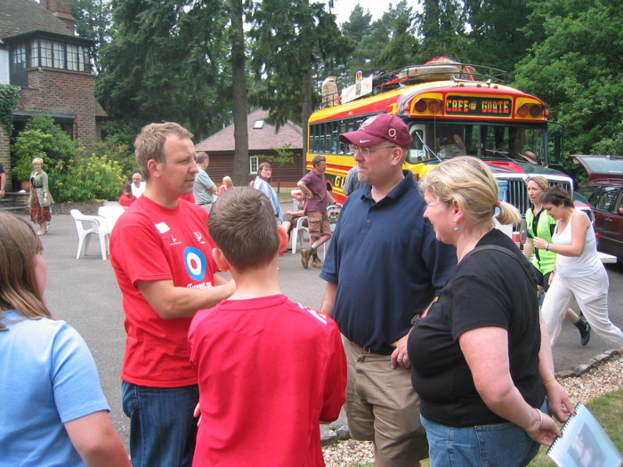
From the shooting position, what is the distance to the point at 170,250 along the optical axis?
249cm

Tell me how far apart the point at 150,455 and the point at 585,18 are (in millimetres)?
20556

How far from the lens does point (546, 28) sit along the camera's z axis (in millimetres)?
19781

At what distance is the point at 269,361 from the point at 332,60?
1033 inches

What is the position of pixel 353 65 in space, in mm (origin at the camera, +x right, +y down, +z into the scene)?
(4204, -16728, 55375)

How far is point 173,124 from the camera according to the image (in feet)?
8.78

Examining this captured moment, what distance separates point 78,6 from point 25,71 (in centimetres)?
3699

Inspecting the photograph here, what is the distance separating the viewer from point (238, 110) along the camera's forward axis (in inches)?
1088

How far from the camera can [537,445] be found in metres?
2.14

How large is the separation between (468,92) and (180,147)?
9.00 metres

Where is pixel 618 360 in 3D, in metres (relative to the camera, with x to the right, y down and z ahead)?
(3.08, 1.28, 5.58)

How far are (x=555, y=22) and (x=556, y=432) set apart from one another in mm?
20435

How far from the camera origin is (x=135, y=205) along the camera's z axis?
255 cm

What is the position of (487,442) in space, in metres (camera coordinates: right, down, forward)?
(0.64, 0.76, 2.02)

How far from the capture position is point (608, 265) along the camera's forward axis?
1132cm

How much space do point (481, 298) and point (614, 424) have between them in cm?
295

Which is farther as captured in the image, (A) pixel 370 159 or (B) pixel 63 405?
(A) pixel 370 159

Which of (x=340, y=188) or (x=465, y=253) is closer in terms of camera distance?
(x=465, y=253)

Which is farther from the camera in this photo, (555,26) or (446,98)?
(555,26)

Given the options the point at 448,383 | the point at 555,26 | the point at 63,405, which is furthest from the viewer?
the point at 555,26

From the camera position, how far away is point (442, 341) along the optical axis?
204 cm

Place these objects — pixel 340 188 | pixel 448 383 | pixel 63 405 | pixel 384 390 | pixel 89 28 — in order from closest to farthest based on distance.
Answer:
pixel 63 405 → pixel 448 383 → pixel 384 390 → pixel 340 188 → pixel 89 28

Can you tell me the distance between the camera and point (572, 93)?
59.0 feet
